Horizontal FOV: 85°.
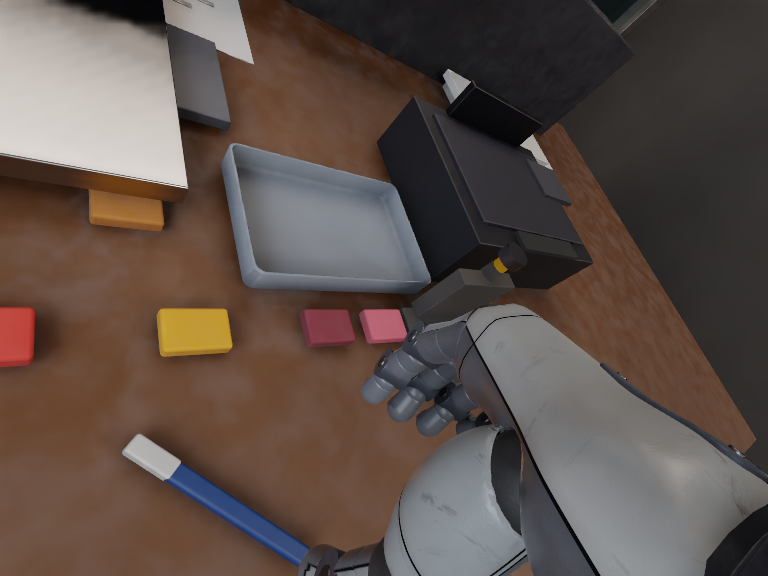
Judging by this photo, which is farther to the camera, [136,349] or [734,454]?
[136,349]

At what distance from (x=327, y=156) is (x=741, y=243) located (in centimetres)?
223.3

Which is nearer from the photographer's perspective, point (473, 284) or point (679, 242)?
point (473, 284)

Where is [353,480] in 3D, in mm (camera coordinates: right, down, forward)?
(-25, 159, 346)

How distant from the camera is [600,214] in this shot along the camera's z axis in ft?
3.87

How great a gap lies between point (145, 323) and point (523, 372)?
29.5 centimetres

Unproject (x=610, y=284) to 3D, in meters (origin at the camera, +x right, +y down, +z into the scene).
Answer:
(0.511, -0.008, 0.948)

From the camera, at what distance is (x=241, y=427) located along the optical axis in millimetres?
314

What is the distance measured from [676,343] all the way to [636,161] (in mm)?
1663

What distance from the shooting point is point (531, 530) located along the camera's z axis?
0.252ft

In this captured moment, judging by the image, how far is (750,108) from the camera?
194.5 cm

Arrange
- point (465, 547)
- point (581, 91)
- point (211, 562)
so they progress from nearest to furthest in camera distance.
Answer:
1. point (465, 547)
2. point (211, 562)
3. point (581, 91)

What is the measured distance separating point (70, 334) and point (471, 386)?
0.919 ft

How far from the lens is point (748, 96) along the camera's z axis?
1.95 metres

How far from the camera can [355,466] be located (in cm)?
35.4

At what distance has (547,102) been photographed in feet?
3.56

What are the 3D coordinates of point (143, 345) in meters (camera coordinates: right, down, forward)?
(-0.172, 0.041, 0.301)

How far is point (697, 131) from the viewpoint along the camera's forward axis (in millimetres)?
2096

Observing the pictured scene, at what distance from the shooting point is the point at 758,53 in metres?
1.93

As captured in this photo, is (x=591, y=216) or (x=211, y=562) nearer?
(x=211, y=562)

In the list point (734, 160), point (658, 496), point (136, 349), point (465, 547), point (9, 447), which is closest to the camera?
point (658, 496)

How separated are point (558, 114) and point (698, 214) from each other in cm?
143.6

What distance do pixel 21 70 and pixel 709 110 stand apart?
2.65 meters
